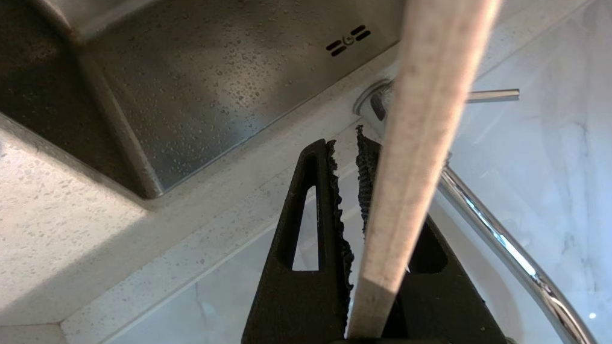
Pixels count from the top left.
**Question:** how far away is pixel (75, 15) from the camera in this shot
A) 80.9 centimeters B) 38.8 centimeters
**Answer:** B)

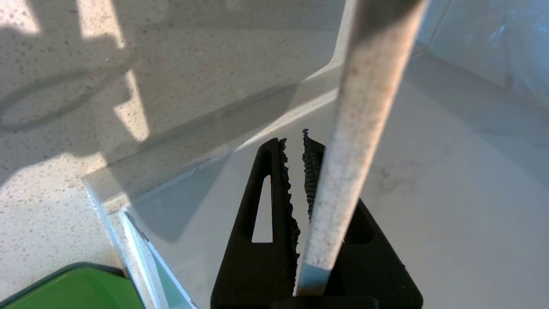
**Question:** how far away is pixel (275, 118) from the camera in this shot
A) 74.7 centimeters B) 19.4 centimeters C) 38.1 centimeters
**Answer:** C)

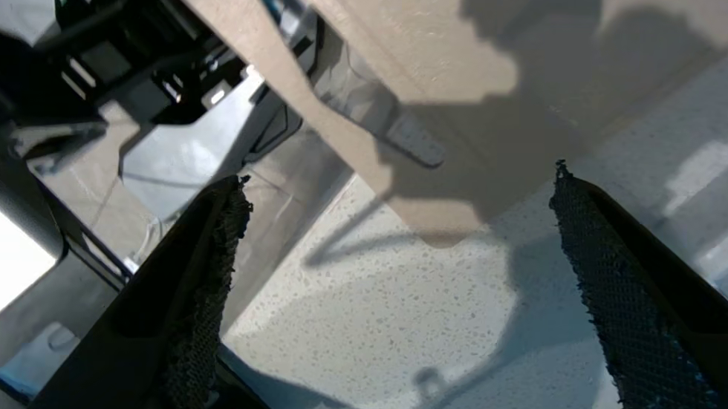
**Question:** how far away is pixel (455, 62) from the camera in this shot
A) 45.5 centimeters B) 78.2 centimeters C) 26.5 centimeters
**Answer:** C)

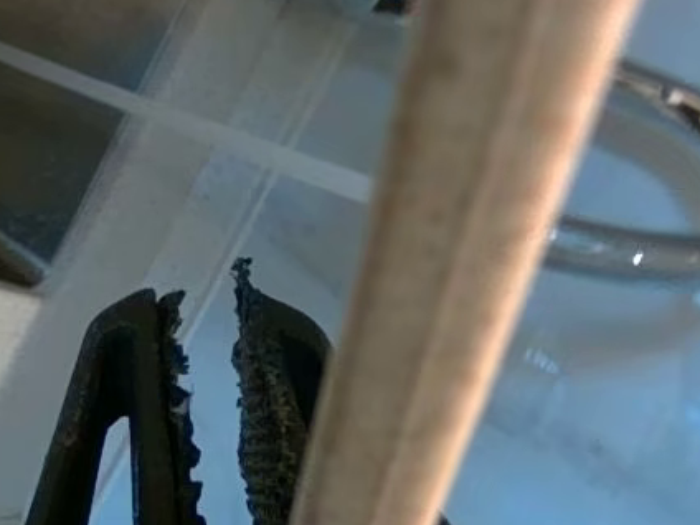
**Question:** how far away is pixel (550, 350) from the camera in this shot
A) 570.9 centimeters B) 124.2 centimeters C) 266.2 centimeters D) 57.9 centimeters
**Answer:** D)

